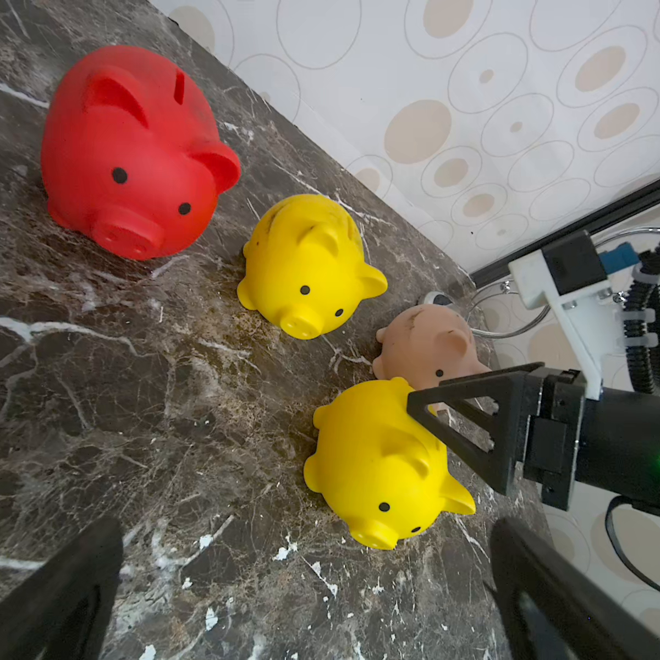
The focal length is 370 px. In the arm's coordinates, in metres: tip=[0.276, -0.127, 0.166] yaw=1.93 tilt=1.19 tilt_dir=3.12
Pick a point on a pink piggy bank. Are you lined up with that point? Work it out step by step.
Pink piggy bank: pixel (422, 346)
Spot straight below the gripper: (96, 559)
Error right in the picture ~ 0.246 m
Error up in the picture ~ 0.184 m
Picture right, in the arm's axes = (cos(yaw), sin(yaw)) = (cos(1.93), sin(1.93)) = (-0.352, 0.936)
Picture up, in the arm's axes = (-sin(yaw), cos(yaw)) = (-0.936, -0.352)
Move = error right * picture right + error up * picture up = 0.246 * (-0.352, 0.936) + 0.184 * (-0.936, -0.352) = (-0.259, 0.165) m
New position = tip + move = (0.276, -0.127) + (-0.259, 0.165) = (0.017, 0.038) m
Distance to move = sqrt((-0.259)**2 + 0.165**2) = 0.307 m
Lined up (within 0.02 m)? 0.307 >= 0.02, so no
